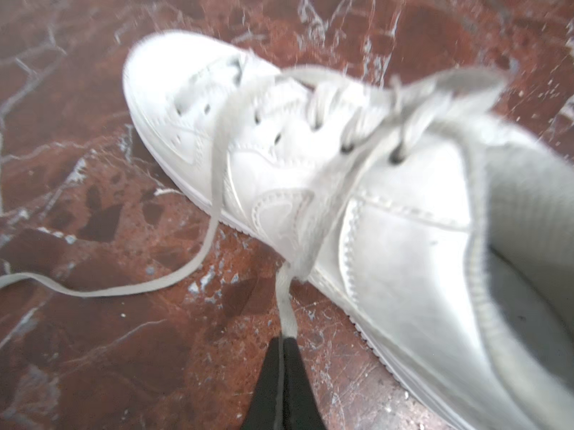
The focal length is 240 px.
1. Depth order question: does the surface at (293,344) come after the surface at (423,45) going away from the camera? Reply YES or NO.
NO
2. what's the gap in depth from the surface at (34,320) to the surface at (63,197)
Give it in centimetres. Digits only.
2.5
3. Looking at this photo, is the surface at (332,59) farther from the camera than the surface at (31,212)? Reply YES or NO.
YES
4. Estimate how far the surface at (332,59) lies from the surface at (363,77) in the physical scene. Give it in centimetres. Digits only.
3.2
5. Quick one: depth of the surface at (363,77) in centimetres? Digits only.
20.3
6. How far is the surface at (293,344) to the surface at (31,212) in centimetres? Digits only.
19.7
